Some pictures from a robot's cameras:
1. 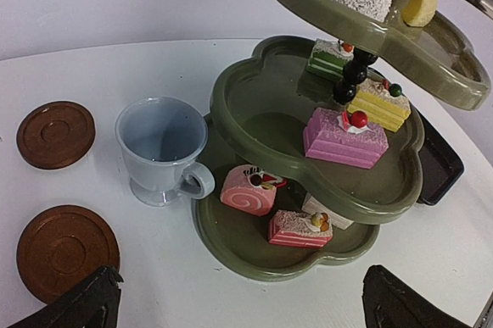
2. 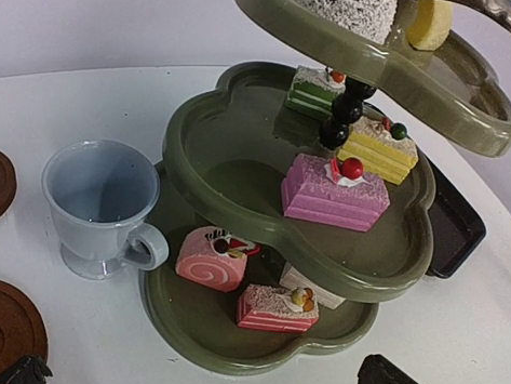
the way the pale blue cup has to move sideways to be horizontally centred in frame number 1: right.
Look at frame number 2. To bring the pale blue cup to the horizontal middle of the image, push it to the right.
